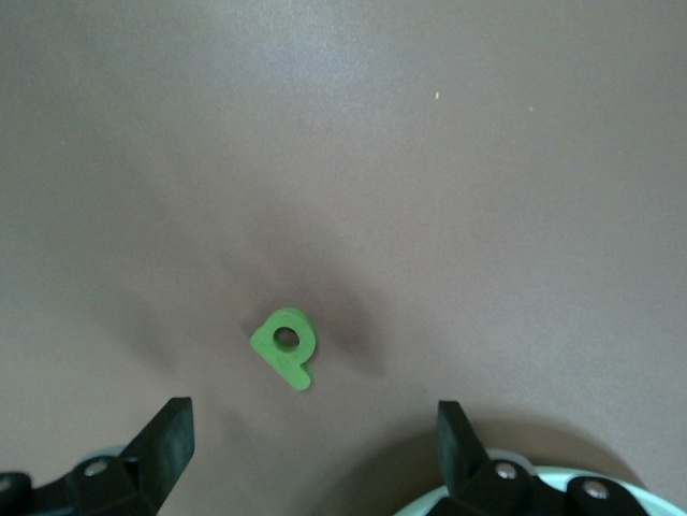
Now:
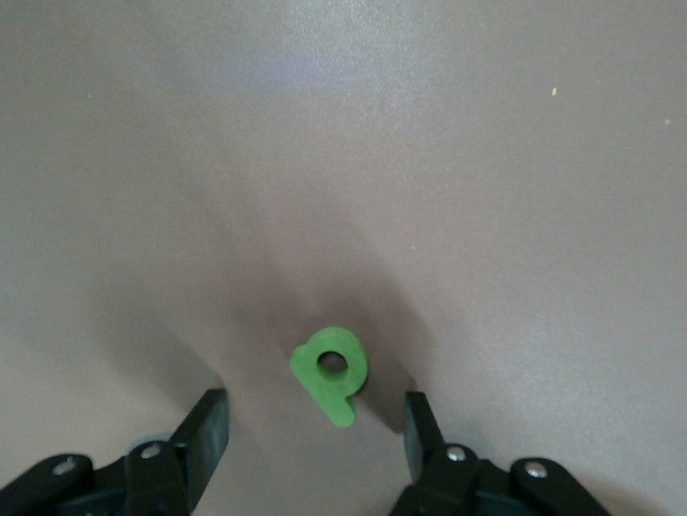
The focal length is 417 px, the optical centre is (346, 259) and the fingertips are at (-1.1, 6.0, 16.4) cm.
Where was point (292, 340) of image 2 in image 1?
[251, 322]
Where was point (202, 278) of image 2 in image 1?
[171, 280]
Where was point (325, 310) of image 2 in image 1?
[276, 293]
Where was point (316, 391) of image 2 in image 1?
[276, 362]
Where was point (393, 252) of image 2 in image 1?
[325, 240]
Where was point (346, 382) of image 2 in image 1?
[299, 351]
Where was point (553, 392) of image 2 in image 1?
[478, 346]
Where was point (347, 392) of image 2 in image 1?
[301, 360]
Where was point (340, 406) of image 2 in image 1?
[297, 373]
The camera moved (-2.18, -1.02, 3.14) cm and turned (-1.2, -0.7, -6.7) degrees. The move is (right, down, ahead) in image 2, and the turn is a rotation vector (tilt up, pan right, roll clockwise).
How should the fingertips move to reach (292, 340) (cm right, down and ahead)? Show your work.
In image 1: (251, 322)
Lens distortion: small
Corrected for the turn = (251, 322) rotated by (1.2, 0.7, 6.7) degrees = (250, 302)
Disparity in x = 250 − 292 = -42 px
Pixels from centre = 250 − 346 = -96 px
Depth = (focal length × move right − pixels from centre × move ahead) / disparity = (417 × (-2.18) − (-96) × 3.14) / (-42) = (-909.06 − (-301.44)) / (-42) = -607.62 / (-42) = 14.5 cm
Right of the camera = (x − centre x) × depth / focal length = (292 − 346) × 14.5 / 417 = -1.9 cm
Down from the camera = (y − centre y) × depth / focal length = (340 − 259) × 14.5 / 417 = 2.8 cm
From the fingertips = (right, down, depth) − fingertips = (-1.9, 2.8, 14.5) − (-1.1, 6.0, 16.4) = (-0.8, -3.2, -1.9) cm
Is that point where the fingertips would close? no
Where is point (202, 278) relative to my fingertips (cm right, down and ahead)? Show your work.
In image 1: (171, 280)
Lens distortion: small
Corrected for the turn = (171, 280) rotated by (1.2, 0.7, 6.7) degrees = (176, 251)
Disparity in y = 251 − 278 = -27 px
Pixels from centre = 251 − 259 = -8 px
Depth = (focal length × move down − pixels from centre × move ahead) / disparity = (417 × (-1.02) − (-8) × 3.14) / (-27) = (-425.34 − (-25.12)) / (-27) = -400.22 / (-27) = 14.8 cm
Right of the camera = (x − centre x) × depth / focal length = (202 − 346) × 14.8 / 417 = -5.1 cm
Down from the camera = (y − centre y) × depth / focal length = (278 − 259) × 14.8 / 417 = 0.7 cm
From the fingertips = (right, down, depth) − fingertips = (-5.1, 0.7, 14.8) − (-1.1, 6.0, 16.4) = (-4.0, -5.3, -1.6) cm
Is that point where the fingertips would close? no
